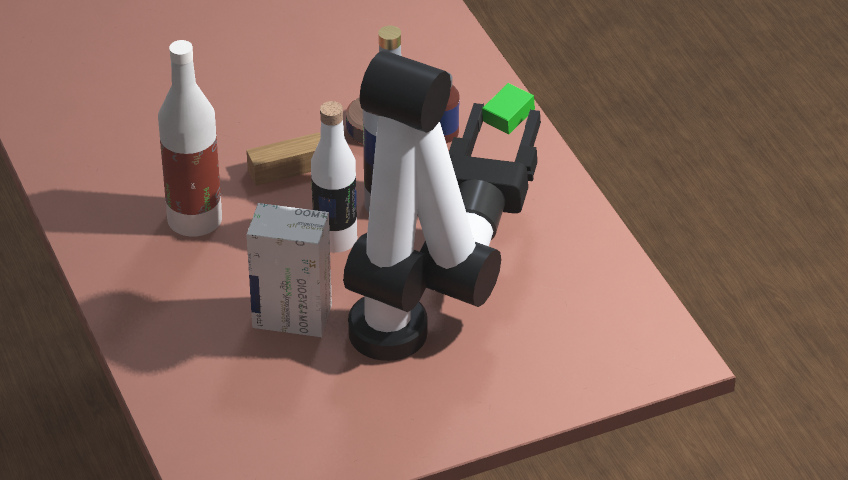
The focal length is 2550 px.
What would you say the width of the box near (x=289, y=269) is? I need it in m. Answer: About 0.1 m
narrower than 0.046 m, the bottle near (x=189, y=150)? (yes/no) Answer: No
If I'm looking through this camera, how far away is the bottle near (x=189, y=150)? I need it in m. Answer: About 3.4 m
